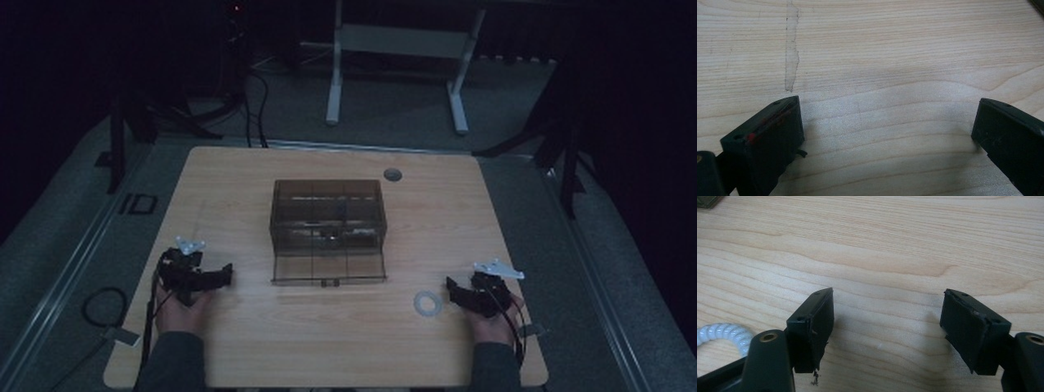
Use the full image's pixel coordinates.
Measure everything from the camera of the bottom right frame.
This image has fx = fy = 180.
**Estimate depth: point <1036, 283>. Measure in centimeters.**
It's about 12.2 cm away.

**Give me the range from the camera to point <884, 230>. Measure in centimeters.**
14.7 cm or so.

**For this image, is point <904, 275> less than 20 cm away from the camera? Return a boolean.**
true

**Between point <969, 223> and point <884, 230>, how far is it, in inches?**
It comes to 2.9 in.

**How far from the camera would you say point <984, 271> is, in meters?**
That's 0.127 m.

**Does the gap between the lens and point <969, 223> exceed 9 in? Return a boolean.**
false

